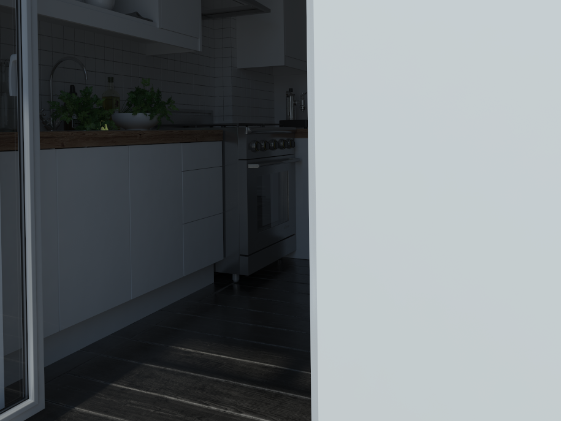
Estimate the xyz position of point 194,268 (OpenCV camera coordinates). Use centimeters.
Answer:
(-45, 30, 286)

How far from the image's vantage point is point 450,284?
0.42 m

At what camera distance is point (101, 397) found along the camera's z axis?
73.8 inches

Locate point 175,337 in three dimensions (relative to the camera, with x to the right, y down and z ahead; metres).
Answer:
(-0.45, 0.53, 2.38)

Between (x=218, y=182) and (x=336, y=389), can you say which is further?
(x=218, y=182)

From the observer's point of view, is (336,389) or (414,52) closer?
(414,52)

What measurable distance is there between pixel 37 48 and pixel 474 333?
1521mm

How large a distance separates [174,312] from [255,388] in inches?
34.8

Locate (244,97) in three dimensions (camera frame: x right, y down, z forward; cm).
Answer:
(-27, -85, 400)

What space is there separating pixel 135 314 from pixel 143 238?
0.37 m

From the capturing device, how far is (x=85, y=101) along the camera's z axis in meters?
2.24

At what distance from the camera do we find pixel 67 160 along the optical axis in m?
2.01

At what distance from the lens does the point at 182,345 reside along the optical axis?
7.49 ft

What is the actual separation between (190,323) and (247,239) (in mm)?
678

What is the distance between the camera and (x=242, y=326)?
8.20 ft

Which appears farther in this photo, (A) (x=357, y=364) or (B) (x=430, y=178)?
(A) (x=357, y=364)

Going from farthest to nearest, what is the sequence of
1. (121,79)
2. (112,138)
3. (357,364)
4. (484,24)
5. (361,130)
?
(121,79) > (112,138) > (357,364) > (361,130) > (484,24)

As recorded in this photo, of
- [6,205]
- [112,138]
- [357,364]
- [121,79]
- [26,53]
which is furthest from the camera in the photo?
[6,205]

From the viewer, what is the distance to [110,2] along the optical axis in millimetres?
2343

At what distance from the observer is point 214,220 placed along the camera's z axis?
301 centimetres

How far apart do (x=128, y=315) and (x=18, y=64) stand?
976 cm

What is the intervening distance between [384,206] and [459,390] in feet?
0.48

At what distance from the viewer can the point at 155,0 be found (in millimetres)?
2623
